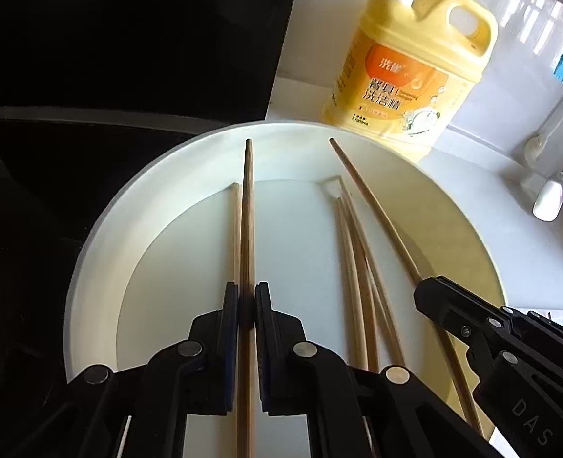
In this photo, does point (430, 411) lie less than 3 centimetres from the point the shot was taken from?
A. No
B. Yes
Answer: A.
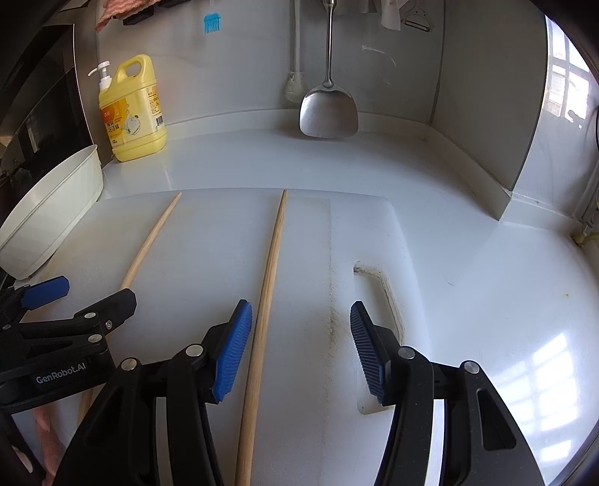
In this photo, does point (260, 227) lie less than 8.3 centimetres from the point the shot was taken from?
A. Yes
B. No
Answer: B.
